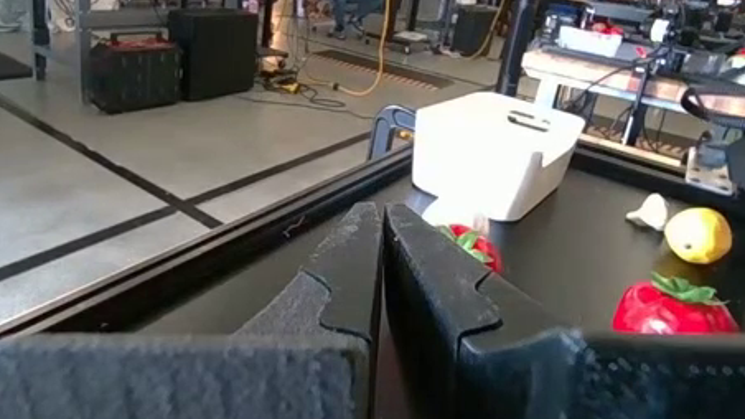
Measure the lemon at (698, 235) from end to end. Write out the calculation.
Real span ≈ 5.1 cm
Edges: (698, 208), (698, 263)
Apparent span = 263 - 208 = 55 px
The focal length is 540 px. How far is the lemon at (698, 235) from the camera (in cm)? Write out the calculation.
Depth = focal length * real span / apparent span = 540 * 5.1 / 55 = 50.1 cm
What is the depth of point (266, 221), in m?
0.449
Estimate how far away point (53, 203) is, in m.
2.136
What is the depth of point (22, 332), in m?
0.301
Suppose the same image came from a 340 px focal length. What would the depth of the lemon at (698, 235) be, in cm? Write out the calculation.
Depth = focal length * real span / apparent span = 340 * 5.1 / 55 = 31.5 cm
